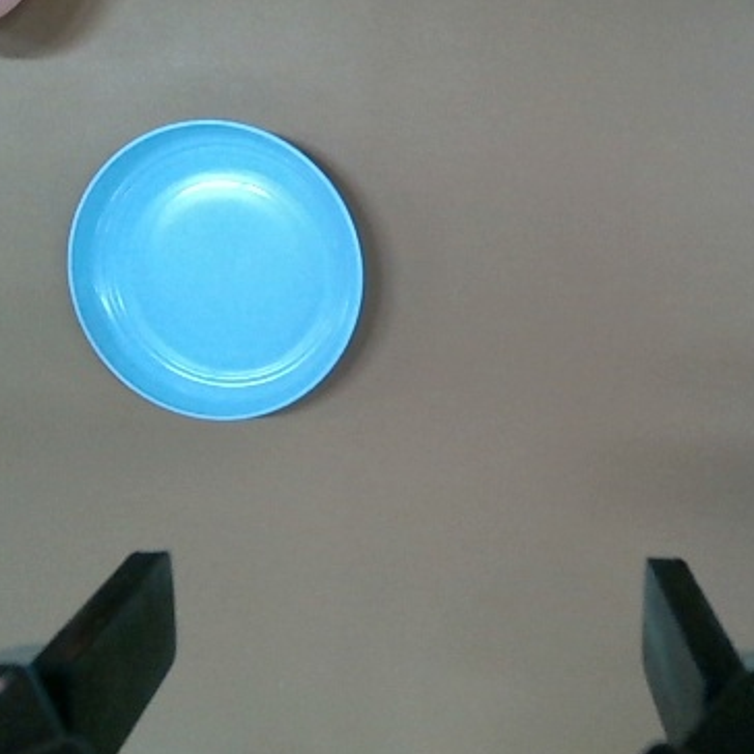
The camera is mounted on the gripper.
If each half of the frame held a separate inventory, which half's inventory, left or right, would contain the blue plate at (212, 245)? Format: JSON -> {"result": "left"}
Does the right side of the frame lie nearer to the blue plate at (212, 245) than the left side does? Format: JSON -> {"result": "no"}
